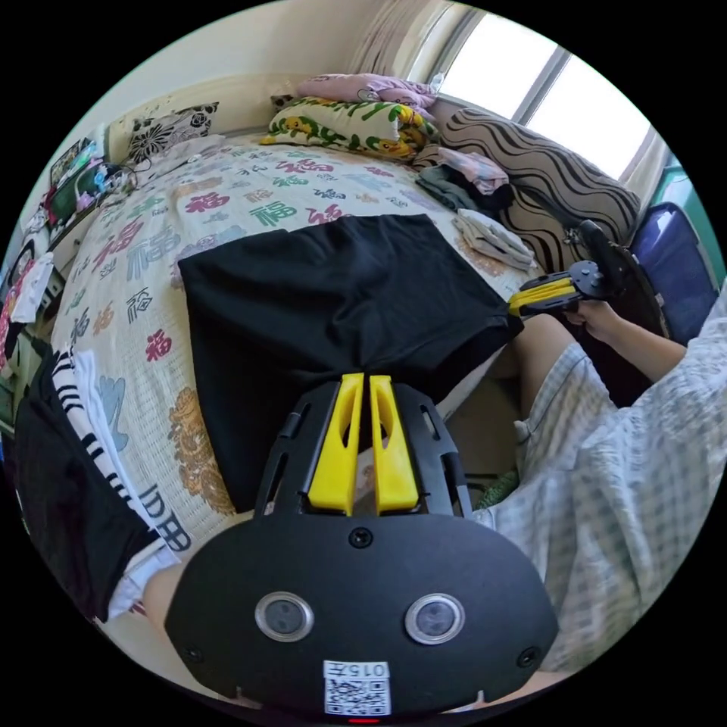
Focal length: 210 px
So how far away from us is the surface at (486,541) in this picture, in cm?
4.2cm
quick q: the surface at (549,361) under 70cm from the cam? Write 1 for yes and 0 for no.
1
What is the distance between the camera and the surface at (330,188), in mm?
467mm
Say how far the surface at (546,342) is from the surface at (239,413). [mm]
569mm
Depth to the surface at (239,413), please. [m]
0.211m
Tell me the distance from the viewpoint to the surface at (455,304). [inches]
14.1in
